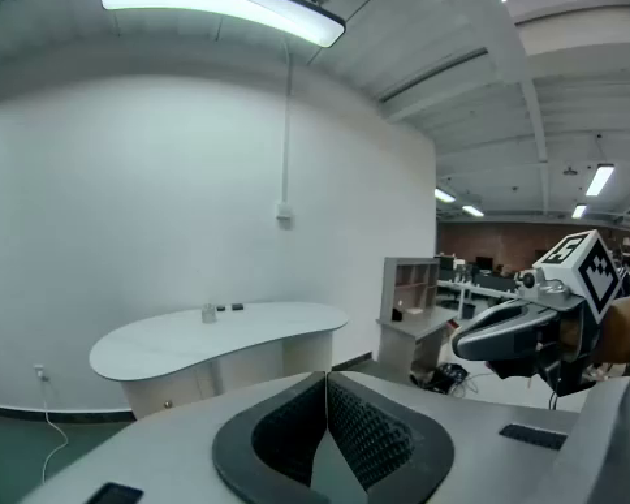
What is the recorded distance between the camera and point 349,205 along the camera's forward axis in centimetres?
153.7

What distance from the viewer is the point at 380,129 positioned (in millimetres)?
1685

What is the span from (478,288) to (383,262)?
2.930 m

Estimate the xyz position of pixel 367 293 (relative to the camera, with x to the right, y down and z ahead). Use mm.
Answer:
(476, 371, 1703)

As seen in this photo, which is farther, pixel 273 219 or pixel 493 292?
pixel 493 292

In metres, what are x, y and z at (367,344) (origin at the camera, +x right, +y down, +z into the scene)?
(0.520, 0.902, 1.755)

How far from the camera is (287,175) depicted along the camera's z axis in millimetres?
1270

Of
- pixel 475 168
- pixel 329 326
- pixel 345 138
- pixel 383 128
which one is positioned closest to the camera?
pixel 329 326

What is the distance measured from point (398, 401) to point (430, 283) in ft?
7.809

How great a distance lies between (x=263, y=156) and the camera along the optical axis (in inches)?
46.74

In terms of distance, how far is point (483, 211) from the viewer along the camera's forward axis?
4.736 m

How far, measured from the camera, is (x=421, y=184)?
203.6 cm

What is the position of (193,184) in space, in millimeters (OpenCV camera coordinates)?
(-678, -394, 997)

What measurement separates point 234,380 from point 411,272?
5.974 feet

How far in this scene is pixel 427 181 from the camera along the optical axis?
6.921 feet

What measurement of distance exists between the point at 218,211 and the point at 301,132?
793 millimetres

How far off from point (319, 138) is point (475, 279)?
12.882 feet

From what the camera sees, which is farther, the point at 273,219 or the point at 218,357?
the point at 273,219

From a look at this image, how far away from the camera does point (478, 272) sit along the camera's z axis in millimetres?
3381

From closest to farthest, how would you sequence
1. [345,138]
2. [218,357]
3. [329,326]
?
[218,357], [329,326], [345,138]

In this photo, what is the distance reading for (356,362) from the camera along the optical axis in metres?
1.692

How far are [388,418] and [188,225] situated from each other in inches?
47.65

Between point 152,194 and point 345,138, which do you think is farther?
point 345,138
